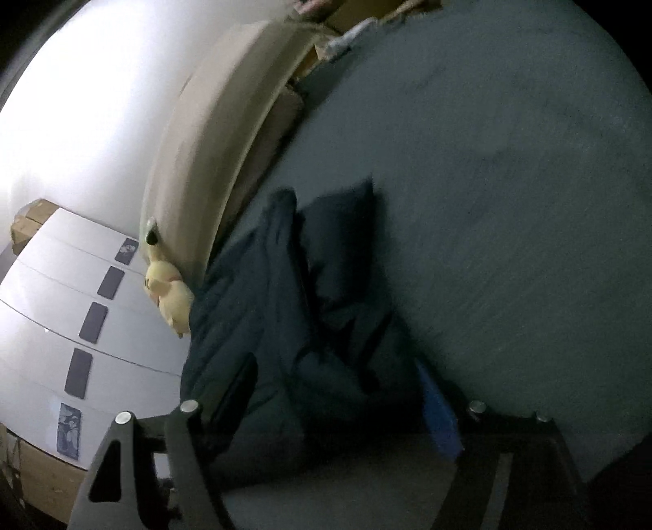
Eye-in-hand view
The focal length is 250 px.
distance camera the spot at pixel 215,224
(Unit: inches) The camera is 29.6 inches from the spot at pixel 215,224.
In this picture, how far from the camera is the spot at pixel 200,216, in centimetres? Looks like 71.4 centimetres.
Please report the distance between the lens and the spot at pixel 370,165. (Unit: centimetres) It's roughly 27.5 centimetres from the lens.
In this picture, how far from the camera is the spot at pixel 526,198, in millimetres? 119 millimetres from the camera.
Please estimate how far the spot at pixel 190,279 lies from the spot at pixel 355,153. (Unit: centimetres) Close to 83.6 centimetres.
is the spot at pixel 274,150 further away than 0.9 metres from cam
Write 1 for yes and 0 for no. 0
